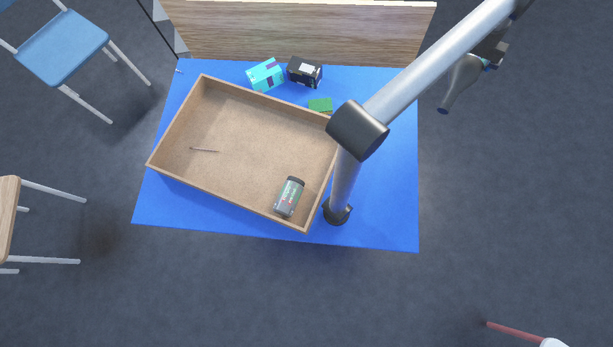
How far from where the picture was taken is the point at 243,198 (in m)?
1.032

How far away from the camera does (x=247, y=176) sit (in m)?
1.058

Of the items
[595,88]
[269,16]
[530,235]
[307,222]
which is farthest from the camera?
[595,88]

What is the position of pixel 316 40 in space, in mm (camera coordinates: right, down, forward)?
(43, -539, 1209)

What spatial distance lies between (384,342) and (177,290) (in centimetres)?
117.2

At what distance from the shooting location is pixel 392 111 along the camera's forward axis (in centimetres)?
45.0

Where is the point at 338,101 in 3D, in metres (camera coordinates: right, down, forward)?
(0.123, -0.274, 1.133)

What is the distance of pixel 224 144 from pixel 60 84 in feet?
4.208

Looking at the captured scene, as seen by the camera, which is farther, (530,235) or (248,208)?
(530,235)

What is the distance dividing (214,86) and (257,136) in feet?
0.919

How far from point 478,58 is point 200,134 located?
927 mm

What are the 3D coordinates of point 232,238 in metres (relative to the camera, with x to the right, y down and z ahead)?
(-0.442, 0.391, 1.775)

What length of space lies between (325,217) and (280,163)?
0.839 ft

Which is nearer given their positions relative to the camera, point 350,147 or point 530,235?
point 350,147

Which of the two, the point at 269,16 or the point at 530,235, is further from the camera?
the point at 530,235

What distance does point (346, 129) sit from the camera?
430 millimetres

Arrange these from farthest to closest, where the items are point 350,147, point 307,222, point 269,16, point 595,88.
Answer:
point 595,88, point 269,16, point 307,222, point 350,147

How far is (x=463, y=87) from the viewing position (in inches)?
30.35

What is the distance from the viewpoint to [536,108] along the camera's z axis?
1.915 metres

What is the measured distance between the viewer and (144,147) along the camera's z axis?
201.3 cm

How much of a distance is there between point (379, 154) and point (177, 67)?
2.937ft

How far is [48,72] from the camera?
66.34 inches

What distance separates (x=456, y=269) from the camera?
5.380 feet
